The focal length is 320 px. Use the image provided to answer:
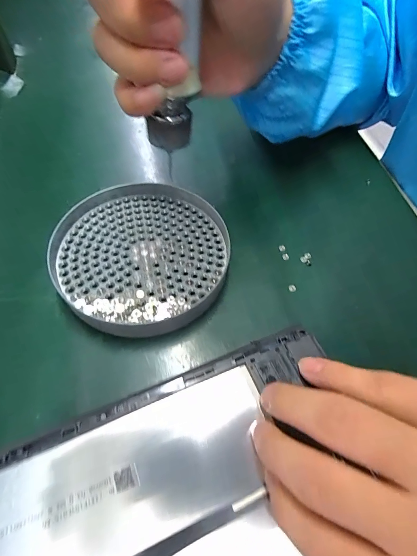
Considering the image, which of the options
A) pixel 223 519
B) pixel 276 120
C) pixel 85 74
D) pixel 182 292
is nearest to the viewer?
pixel 223 519

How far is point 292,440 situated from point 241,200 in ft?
0.635

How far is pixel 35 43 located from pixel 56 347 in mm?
396

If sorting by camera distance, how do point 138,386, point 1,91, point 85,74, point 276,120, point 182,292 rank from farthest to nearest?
point 85,74
point 1,91
point 276,120
point 182,292
point 138,386

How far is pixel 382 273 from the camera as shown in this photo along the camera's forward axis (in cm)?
23.4

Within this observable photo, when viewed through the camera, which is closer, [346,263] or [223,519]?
[223,519]

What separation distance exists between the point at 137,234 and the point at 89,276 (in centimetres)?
4.4

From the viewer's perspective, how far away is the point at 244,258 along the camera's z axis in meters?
0.230

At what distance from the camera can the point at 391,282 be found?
23.2cm

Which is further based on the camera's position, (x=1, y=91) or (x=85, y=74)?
(x=85, y=74)

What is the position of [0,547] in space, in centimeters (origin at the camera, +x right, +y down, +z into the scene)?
(-8.2, 10.6, 12.8)

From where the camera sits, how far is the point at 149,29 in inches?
5.22

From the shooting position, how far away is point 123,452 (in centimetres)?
14.7

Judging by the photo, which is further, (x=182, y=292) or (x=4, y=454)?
(x=182, y=292)

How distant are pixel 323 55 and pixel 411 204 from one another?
0.511 ft

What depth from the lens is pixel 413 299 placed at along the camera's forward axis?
0.737ft

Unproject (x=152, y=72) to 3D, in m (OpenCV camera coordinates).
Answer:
(-0.026, -0.095, 0.146)

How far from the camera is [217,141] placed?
0.926 feet

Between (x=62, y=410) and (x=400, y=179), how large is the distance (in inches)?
12.56

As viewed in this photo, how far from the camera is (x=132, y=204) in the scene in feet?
0.783

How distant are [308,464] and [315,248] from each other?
0.515 feet

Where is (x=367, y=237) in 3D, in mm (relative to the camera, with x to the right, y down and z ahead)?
(126, -32, 247)

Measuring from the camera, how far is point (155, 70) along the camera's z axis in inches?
5.71
